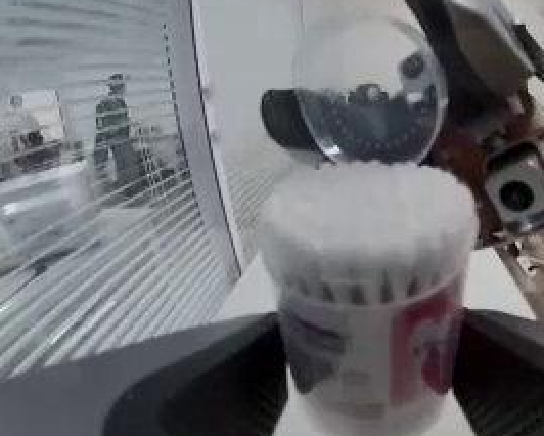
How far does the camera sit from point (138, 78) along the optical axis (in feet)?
1.56

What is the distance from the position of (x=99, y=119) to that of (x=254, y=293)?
44.5cm

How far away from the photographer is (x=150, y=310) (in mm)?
509

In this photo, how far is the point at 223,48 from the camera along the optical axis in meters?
0.70

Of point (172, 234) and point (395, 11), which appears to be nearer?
point (172, 234)

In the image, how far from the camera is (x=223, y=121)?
28.55 inches

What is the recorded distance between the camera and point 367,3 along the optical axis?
2.91 metres

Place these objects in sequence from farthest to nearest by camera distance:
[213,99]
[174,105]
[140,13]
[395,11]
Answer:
[395,11] → [213,99] → [174,105] → [140,13]

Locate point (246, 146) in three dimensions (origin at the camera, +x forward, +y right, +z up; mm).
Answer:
(849, -75, 195)

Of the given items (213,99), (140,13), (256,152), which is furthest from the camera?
(256,152)

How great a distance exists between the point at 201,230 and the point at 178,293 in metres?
0.14

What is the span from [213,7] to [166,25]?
0.19 meters

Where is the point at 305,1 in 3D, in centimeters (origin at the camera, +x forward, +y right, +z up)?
(146.9, 13.2, 120.9)

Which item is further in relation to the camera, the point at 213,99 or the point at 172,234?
the point at 213,99

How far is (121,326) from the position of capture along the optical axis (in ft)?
1.47

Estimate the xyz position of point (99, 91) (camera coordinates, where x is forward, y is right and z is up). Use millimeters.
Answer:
(409, -254, 168)

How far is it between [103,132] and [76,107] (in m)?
0.06

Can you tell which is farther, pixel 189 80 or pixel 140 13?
pixel 189 80

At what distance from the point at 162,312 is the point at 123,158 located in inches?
10.06

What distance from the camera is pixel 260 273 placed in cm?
74.8

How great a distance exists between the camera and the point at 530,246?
5.026 ft

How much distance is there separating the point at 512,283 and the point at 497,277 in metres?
0.03

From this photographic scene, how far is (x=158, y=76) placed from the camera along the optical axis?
0.52 metres
